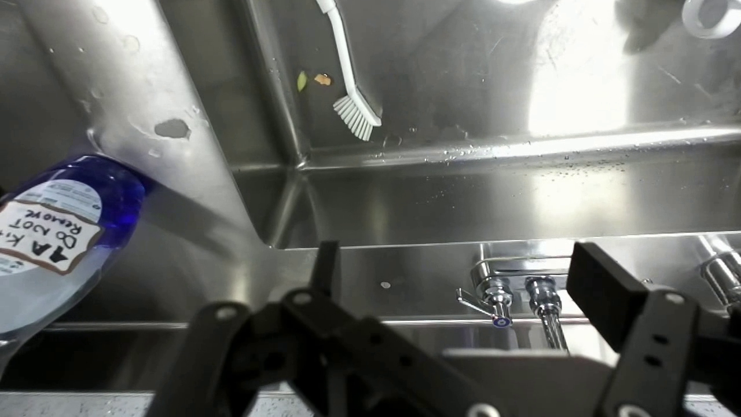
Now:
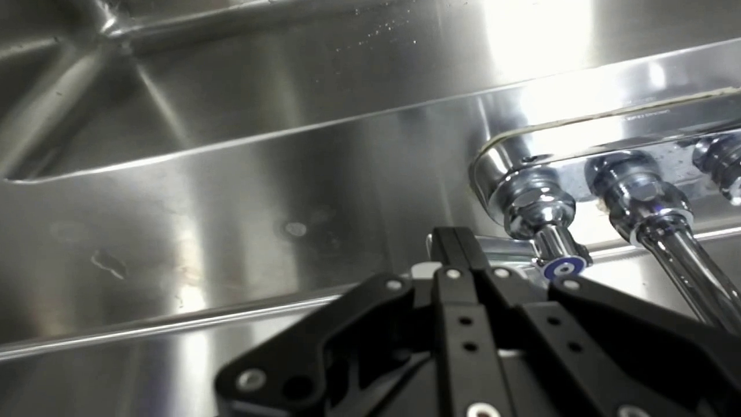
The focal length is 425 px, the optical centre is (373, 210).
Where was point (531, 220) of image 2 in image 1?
[493, 299]
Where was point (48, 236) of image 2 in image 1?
[273, 272]
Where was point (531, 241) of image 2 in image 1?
[492, 308]
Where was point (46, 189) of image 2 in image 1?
[284, 254]
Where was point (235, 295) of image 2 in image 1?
hidden
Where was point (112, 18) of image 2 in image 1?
[303, 162]
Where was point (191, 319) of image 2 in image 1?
hidden
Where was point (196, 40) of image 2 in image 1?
[341, 178]
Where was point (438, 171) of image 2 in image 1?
[455, 270]
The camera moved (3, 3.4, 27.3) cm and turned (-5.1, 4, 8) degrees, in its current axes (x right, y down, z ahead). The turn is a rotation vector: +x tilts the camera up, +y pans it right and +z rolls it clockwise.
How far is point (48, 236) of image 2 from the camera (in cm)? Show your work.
In image 1: (273, 272)
Lens distortion: small
Without the rotation = (273, 272) rotated by (5.1, -4, -8) degrees = (250, 250)
Shift in x = 250 − 48 = 202 px
Pixels from centre = 250 − 373 = -123 px
Depth = (focal length × move right − pixels from centre × move ahead) / shift = (425 × 3 − (-123) × 27.3) / 202 = (1275 − (-3357.9)) / 202 = 4632.9 / 202 = 22.9 cm
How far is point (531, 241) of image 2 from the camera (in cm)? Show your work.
In image 1: (492, 308)
Lens distortion: small
Without the rotation = (492, 308) rotated by (5.1, -4, -8) degrees = (469, 253)
Shift in x = 469 − 531 = -62 px
Pixels from centre = 469 − 373 = 96 px
Depth = (focal length × move right − pixels from centre × move ahead) / shift = (425 × 3 − 96 × 27.3) / (-62) = (1275 − 2620.8) / (-62) = -1345.8 / (-62) = 21.7 cm
